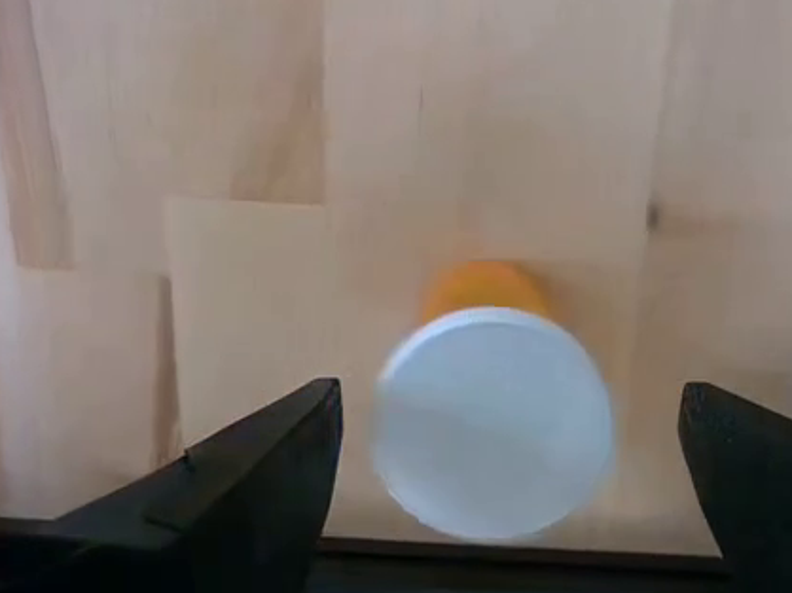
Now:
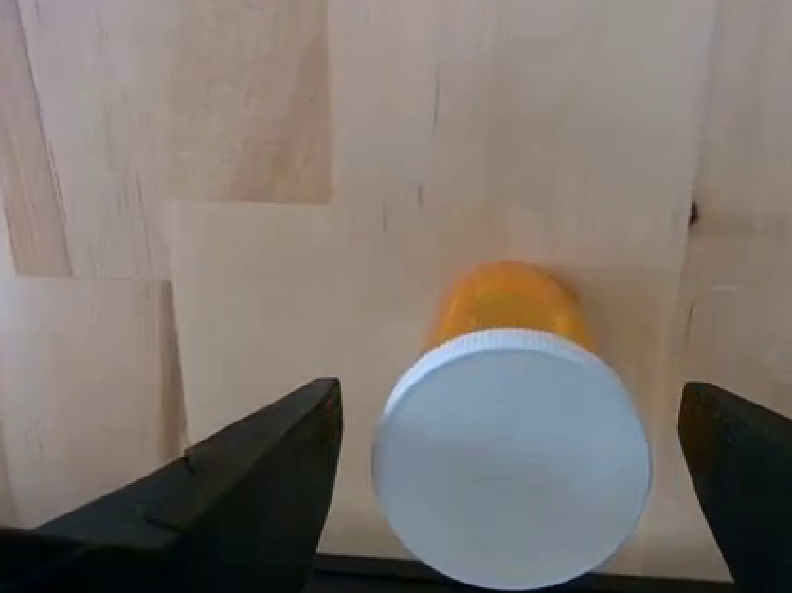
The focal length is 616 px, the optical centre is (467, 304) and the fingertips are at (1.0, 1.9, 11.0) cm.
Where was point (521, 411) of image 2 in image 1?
[502, 377]
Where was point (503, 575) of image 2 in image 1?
[483, 526]
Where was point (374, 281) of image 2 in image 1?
[361, 277]
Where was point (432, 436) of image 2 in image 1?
[423, 404]
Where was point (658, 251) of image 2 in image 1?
[620, 247]
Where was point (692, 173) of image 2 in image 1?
[649, 177]
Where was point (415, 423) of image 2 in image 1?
[409, 390]
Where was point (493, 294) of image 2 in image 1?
[472, 286]
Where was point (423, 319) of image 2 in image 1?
[406, 311]
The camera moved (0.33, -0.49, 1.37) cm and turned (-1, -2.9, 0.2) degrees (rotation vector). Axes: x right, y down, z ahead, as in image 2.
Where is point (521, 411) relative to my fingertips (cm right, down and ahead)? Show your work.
Match in image 1: (502, 377)
Lens distortion: small
Without the rotation = (502, 377) rotated by (1, 2.9, -0.2) degrees = (534, 366)
Shift in y = 366 − 411 = -45 px
Pixels from centre = 366 − 304 = 62 px
Depth = (focal length × move down − pixels from centre × move ahead) ÷ shift = (616 × (-0.49) − 62 × 1.37) ÷ (-45) = (-301.84 − 84.94) ÷ (-45) = -386.78 ÷ (-45) = 8.6 cm
Right of the camera = (x − centre x) × depth ÷ focal length = (521 − 467) × 8.6 ÷ 616 = 0.8 cm
Down from the camera = (y − centre y) × depth ÷ focal length = (411 − 304) × 8.6 ÷ 616 = 1.5 cm
Offset = (right, down, depth) − fingertips = (0.8, 1.5, 8.6) − (1.0, 1.9, 11.0) = (-0.2, -0.4, -2.4) cm
Would closing now pinch that exact spot? maybe
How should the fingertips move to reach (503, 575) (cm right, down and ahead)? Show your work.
Match in image 1: (483, 526)
Lens distortion: small
Without the rotation = (483, 526) rotated by (1, 2.9, -0.2) degrees = (515, 514)
Shift in y = 514 − 575 = -61 px
Pixels from centre = 514 − 304 = 210 px
Depth = (focal length × move down − pixels from centre × move ahead) ÷ shift = (616 × (-0.49) − 210 × 1.37) ÷ (-61) = (-301.84 − 287.7) ÷ (-61) = -589.54 ÷ (-61) = 9.7 cm
Right of the camera = (x − centre x) × depth ÷ focal length = (503 − 467) × 9.7 ÷ 616 = 0.6 cm
Down from the camera = (y − centre y) × depth ÷ focal length = (575 − 304) × 9.7 ÷ 616 = 4.3 cm
Offset = (right, down, depth) − fingertips = (0.6, 4.3, 9.7) − (1.0, 1.9, 11.0) = (-0.4, 2.4, -1.3) cm
Would closing now pinch that exact spot? maybe
